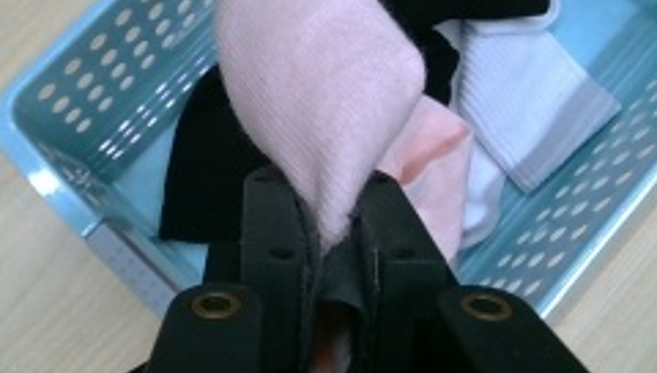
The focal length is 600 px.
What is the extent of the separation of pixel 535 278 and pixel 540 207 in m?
0.07

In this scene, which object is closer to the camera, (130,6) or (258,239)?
(258,239)

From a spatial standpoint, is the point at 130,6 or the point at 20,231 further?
the point at 20,231

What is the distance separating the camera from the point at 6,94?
8.72 inches

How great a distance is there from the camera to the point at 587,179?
0.946ft

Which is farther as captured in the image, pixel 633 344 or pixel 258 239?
pixel 633 344

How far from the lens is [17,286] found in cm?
28.8

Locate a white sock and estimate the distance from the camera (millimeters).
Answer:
[532,89], 319 millimeters

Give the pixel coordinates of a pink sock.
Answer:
(316, 83)

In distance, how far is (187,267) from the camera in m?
0.29

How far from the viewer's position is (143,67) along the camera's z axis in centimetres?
29.0

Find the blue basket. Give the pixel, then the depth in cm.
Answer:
[56,171], 22.0 cm

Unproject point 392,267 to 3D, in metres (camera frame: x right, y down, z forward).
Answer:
(0.008, 0.011, 0.081)

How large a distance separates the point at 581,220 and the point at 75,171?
0.22 metres

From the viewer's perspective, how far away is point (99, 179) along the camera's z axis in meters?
0.29

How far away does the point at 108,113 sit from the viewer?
0.29 metres

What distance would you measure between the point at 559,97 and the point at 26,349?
0.30 meters

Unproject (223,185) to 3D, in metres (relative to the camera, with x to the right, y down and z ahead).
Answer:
(-0.054, -0.001, 0.299)

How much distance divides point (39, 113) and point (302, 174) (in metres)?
0.19

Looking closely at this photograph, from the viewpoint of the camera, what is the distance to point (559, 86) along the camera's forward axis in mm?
323
